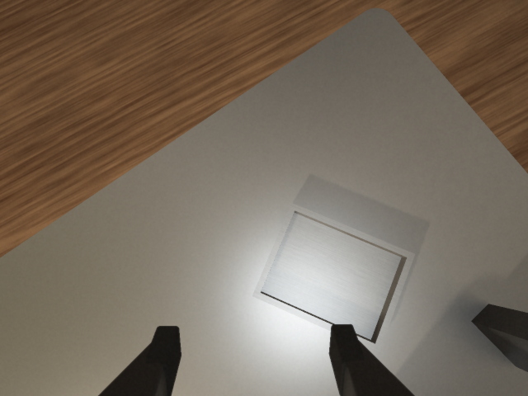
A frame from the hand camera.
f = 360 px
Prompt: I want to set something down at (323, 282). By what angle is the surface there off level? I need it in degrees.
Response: Around 0 deg.

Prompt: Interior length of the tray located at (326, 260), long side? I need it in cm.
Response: Around 9.5 cm.

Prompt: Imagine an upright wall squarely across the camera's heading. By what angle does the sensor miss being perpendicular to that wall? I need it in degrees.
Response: Around 9 deg.

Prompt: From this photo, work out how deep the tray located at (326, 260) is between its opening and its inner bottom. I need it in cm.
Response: Around 1.3 cm.

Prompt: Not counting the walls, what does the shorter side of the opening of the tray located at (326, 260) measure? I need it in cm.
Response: Around 7.1 cm.

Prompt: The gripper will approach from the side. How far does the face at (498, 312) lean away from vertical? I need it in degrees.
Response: Around 0 deg.

